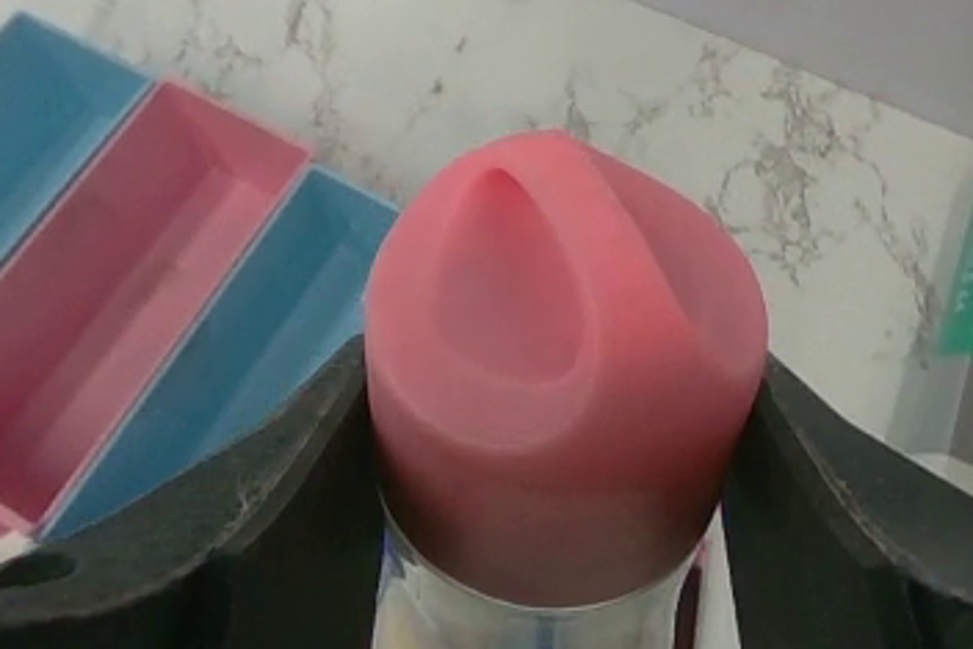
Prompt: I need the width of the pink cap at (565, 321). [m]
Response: Approx. 0.04 metres.

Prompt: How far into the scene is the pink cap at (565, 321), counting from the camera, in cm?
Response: Approx. 10 centimetres.

